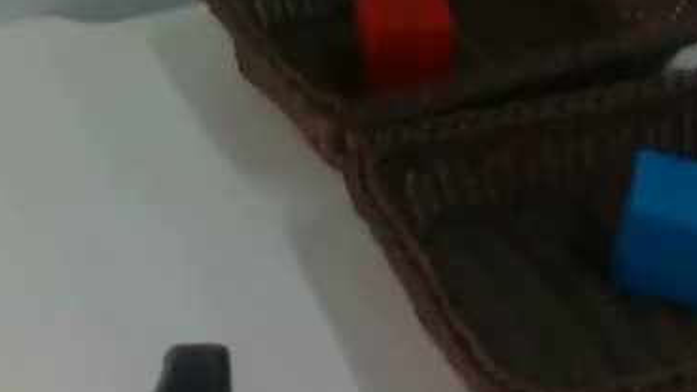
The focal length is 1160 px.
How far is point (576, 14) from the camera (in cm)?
77.0
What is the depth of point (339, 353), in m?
0.567
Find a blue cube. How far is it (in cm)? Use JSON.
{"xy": [680, 228], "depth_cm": 54.3}
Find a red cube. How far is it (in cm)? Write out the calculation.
Position in the image: (404, 31)
Edges: (357, 39), (453, 33)
Apparent size = √((453 - 357)² + (39 - 33)²) = 96 px
Physical size ≈ 5.5 cm
Distance from the camera = focal length · physical size / apparent size = 1160 · 5.5 / 96 = 66.5 cm
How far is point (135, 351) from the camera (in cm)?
57.1
